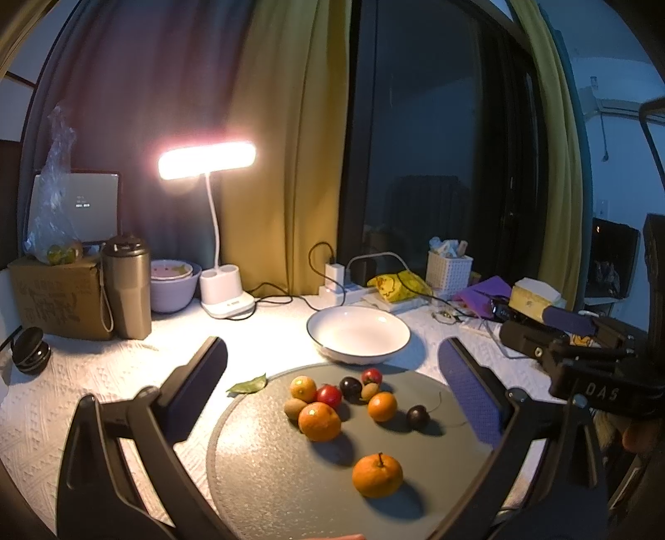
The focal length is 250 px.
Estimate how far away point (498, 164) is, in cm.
93.5
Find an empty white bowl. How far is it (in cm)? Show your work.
Position in the image: (358, 335)
Opposite edges: (308, 335), (411, 335)
Size in pixels = 411 - 308 = 103 px
Physical size ~ 17.4 cm
Distance from the camera = focal length * physical size / size in pixels = 250 * 17.4 / 103 = 42.2 cm
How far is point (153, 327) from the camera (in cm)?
37.8
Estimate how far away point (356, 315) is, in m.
0.494
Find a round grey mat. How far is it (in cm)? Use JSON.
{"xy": [270, 465], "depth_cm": 18.3}
